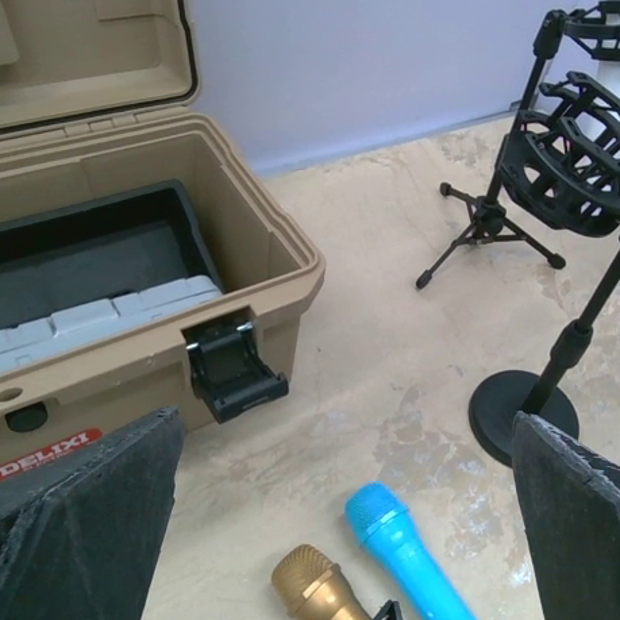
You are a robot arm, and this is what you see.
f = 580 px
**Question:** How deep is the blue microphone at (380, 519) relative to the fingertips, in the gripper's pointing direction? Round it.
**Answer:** About 11 cm.

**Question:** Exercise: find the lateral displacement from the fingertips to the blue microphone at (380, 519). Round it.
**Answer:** Right 1 cm.

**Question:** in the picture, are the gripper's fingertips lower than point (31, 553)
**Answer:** No.

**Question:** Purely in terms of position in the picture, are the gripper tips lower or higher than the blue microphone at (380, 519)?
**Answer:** Higher.

